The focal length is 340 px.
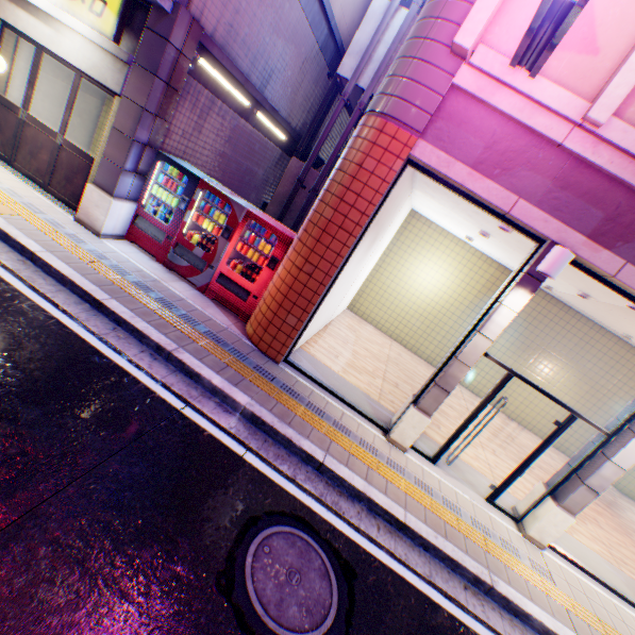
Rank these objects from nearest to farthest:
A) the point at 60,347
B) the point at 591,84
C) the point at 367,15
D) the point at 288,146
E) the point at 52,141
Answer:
the point at 60,347, the point at 591,84, the point at 52,141, the point at 367,15, the point at 288,146

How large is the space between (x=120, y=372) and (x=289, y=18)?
910cm

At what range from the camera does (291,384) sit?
6157mm

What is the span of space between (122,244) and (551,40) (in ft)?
25.7

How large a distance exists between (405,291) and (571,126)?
844cm

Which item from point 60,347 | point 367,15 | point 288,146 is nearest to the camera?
point 60,347

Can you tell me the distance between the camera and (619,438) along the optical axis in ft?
17.8

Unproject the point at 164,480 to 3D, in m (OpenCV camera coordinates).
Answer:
(-1.59, 1.70, 3.51)

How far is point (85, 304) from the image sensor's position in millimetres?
5291

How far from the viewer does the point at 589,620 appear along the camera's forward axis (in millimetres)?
4867

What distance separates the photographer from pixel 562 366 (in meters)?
12.0

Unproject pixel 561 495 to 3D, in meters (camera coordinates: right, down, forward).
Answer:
(4.22, 3.08, 5.76)

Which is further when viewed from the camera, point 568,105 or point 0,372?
point 568,105

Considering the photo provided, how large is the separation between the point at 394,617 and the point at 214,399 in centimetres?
339

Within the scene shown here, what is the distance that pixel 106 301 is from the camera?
5316mm

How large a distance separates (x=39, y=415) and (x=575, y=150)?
7.25m

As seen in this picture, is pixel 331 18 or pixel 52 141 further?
pixel 331 18

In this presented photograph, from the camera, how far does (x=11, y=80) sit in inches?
308

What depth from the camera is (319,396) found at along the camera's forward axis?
6.33 metres

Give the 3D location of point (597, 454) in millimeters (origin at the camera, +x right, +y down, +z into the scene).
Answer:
(4715, 2321, 5617)

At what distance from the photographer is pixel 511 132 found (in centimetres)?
497

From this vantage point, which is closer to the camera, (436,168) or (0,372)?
(0,372)

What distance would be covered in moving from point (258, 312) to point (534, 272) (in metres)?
4.77
